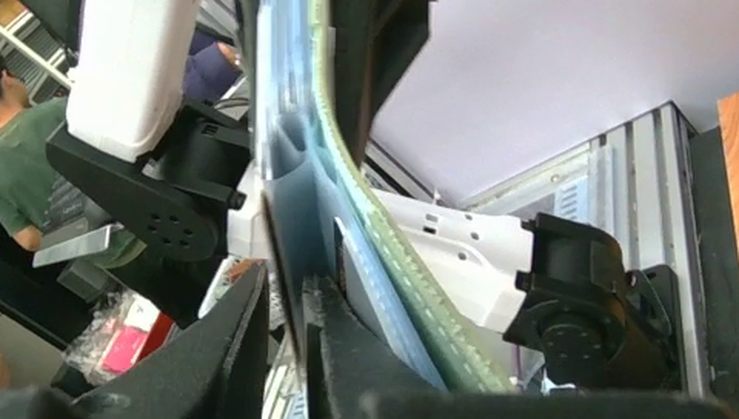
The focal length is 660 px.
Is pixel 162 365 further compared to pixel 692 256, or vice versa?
pixel 692 256

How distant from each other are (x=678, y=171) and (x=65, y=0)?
0.61 m

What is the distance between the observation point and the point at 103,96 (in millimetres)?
370

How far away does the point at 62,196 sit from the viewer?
2.575 ft

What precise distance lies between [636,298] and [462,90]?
0.30 m

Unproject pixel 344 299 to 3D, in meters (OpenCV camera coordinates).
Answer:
(-0.005, 0.016, 0.120)

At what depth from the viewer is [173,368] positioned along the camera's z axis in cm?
8.6

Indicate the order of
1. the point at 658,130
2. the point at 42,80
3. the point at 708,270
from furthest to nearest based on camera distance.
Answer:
the point at 42,80 > the point at 658,130 > the point at 708,270

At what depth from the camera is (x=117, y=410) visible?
69 mm

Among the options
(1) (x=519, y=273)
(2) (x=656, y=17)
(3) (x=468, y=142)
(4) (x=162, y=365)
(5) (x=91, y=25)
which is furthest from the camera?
(3) (x=468, y=142)

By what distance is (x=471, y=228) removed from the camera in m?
0.44

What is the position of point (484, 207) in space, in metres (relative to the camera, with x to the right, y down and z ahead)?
(0.136, -0.003, 0.808)

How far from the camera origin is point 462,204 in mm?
846

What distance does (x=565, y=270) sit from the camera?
0.42 m

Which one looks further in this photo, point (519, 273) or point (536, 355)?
point (536, 355)

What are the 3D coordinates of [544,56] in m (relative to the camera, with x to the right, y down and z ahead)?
(0.174, -0.154, 0.675)

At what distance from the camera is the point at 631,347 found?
454 millimetres

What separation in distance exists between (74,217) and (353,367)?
2.260ft

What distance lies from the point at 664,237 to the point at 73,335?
4169 mm

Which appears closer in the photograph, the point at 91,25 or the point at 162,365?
the point at 162,365

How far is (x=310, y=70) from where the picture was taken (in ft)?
0.41

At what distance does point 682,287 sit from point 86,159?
17.63 inches

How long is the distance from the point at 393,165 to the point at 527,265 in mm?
399
